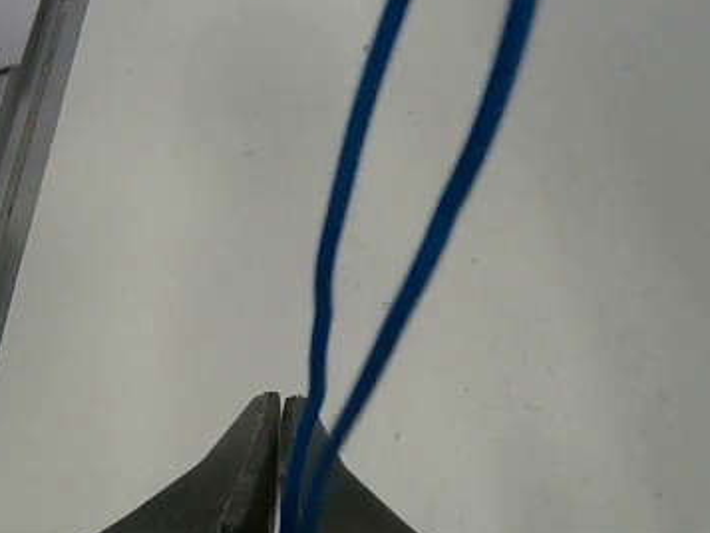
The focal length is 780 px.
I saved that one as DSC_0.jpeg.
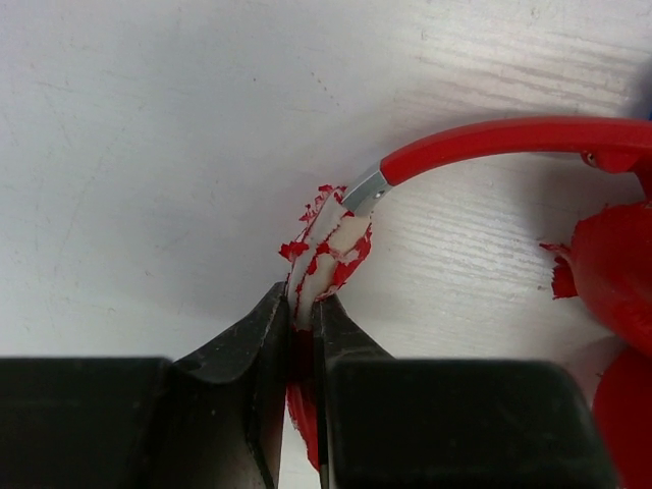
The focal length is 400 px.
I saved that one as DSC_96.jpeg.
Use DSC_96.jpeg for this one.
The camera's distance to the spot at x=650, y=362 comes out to 14.2 centimetres.
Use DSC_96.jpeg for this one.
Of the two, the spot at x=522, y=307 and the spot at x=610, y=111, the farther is the spot at x=522, y=307.
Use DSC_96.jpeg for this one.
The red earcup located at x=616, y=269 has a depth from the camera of 11.7 centimetres.
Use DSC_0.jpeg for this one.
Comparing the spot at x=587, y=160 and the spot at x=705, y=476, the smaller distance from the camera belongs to the spot at x=705, y=476.
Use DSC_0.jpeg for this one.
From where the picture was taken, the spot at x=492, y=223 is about 37.7 centimetres away.
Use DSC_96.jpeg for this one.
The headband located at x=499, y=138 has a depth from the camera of 11.3 centimetres.
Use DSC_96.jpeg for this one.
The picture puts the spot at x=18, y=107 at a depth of 13.4 centimetres.
